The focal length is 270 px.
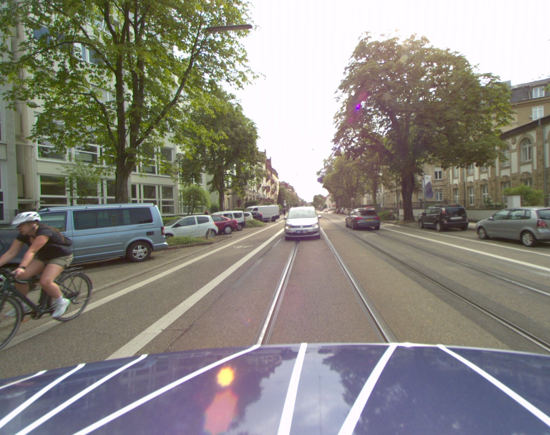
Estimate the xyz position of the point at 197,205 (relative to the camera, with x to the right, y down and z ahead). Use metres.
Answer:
(-8.49, -1.39, 31.45)

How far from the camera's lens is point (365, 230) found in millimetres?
18005

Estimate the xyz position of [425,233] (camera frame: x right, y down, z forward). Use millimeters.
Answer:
(9145, 993, 15178)

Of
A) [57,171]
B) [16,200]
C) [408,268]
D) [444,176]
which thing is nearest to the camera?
[408,268]

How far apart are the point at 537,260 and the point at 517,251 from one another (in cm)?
183

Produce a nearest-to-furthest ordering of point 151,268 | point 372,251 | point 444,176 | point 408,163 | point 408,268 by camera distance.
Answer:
point 408,268 → point 151,268 → point 372,251 → point 408,163 → point 444,176

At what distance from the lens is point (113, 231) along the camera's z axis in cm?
896

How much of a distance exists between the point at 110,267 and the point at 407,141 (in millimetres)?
23097

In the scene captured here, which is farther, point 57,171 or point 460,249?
point 57,171

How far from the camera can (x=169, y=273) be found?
26.6 ft

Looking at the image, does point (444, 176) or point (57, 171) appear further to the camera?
point (444, 176)

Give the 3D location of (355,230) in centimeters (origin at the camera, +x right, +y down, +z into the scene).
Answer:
(537, 88, 1697)

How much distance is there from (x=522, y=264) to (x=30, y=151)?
24544 mm

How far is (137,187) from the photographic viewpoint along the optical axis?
24.7m

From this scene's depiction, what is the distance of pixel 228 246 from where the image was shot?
13457mm

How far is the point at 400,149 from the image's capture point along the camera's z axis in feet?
70.1

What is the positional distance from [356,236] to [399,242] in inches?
130

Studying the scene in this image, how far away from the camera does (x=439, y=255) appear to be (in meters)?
8.17

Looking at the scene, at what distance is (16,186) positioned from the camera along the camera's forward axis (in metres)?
14.1

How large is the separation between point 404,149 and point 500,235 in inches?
541

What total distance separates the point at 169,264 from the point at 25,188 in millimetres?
15009

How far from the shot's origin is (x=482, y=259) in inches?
288

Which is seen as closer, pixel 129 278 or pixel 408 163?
pixel 129 278
